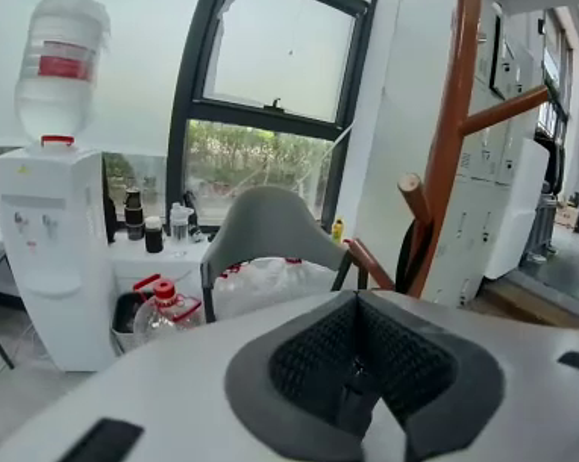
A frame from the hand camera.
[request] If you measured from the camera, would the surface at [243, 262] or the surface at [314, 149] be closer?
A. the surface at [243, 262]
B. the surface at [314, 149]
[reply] A
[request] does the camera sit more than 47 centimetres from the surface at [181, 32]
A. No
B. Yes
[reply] B
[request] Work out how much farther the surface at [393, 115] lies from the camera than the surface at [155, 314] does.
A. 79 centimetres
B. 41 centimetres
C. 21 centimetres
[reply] C
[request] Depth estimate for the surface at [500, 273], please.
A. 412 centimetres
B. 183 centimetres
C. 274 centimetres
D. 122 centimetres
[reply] D
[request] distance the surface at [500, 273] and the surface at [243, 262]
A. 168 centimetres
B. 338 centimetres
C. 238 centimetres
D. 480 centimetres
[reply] A
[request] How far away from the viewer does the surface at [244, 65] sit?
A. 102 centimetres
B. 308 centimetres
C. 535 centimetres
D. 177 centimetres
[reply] A
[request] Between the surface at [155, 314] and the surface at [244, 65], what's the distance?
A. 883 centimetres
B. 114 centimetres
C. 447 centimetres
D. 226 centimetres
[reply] B
